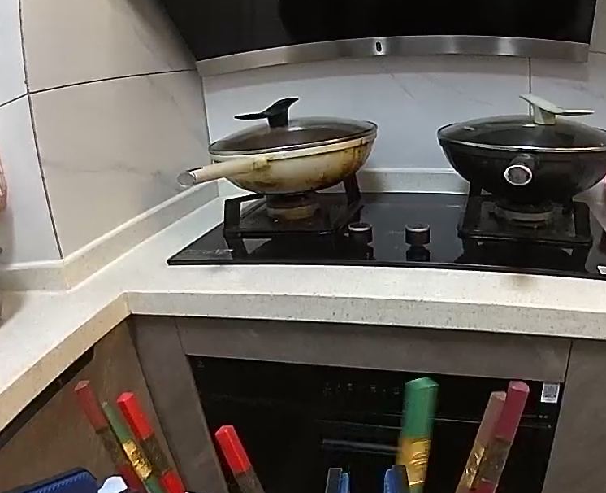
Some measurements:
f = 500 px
nearer to lens (the surface at (x=49, y=17) / the surface at (x=603, y=18))	the surface at (x=49, y=17)
closer to viewer the surface at (x=291, y=179) vs the surface at (x=175, y=108)	the surface at (x=291, y=179)
the surface at (x=299, y=39) distance from lens	42.5 in
the surface at (x=366, y=291) camera range	26.3 in
lens-to-surface at (x=122, y=355) distance	31.2 in
